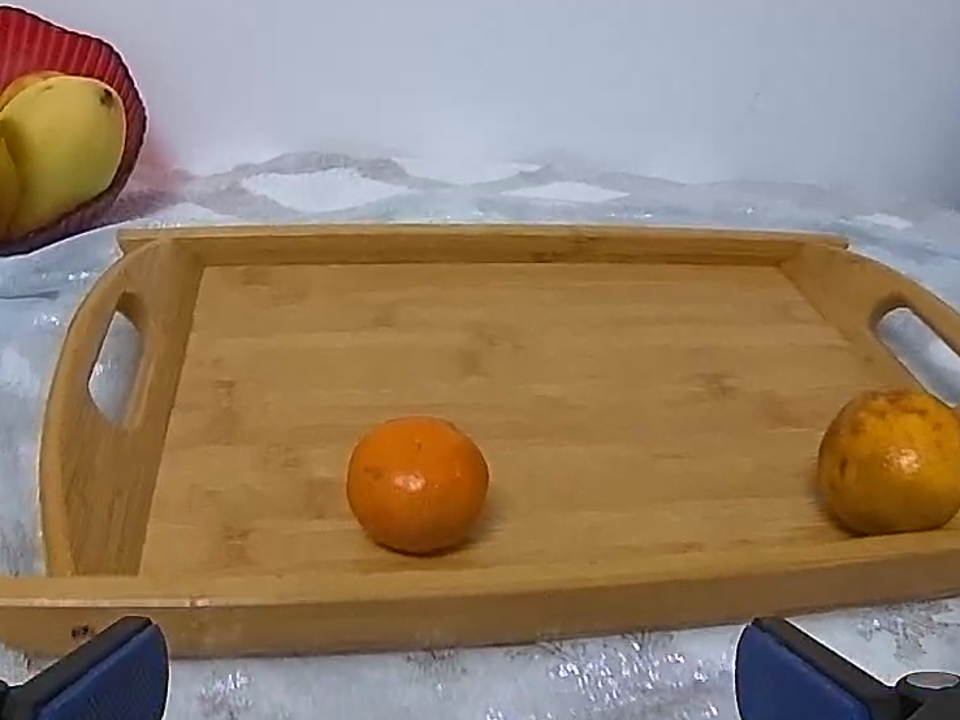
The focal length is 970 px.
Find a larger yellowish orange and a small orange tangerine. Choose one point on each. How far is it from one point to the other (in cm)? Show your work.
Larger yellowish orange: pixel (896, 460), depth ~ 28.5 cm
Small orange tangerine: pixel (419, 482), depth ~ 27.5 cm
Offset across the image ~ 15.0 cm
Depth offset = 28.5 - 27.5 = 1.0 cm
Total distance = sqrt(offset across the image**2 + depth offset**2) = sqrt(15.0**2 + 1.0**2) = 15.0 cm
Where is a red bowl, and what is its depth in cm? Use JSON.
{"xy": [4, 46], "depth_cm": 56.7}
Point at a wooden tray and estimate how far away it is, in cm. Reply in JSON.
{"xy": [504, 313], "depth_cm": 43.6}
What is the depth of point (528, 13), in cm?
67.9
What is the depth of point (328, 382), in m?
0.381
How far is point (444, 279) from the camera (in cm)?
46.2
